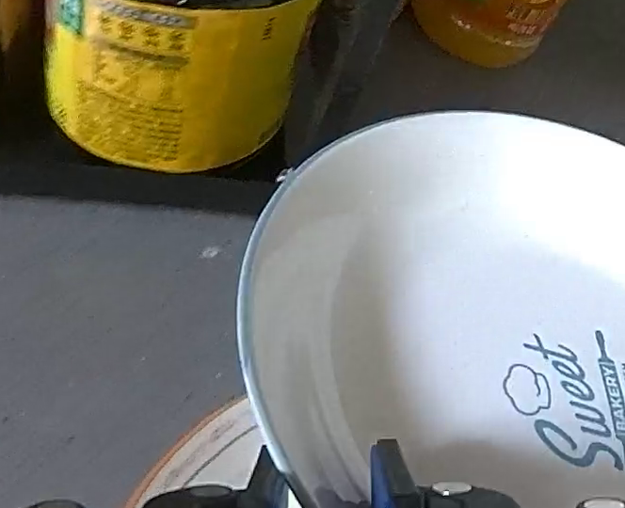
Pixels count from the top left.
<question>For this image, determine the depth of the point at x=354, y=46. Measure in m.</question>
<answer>0.210 m.</answer>
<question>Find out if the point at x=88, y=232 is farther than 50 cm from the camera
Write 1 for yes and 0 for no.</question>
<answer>0</answer>
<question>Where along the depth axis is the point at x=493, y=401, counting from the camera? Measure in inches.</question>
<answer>7.6 in.</answer>
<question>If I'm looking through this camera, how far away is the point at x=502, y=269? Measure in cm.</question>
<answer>22.3 cm.</answer>
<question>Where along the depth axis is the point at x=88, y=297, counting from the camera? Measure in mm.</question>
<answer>246 mm.</answer>
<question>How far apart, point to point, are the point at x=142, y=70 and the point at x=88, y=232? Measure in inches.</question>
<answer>3.0 in.</answer>
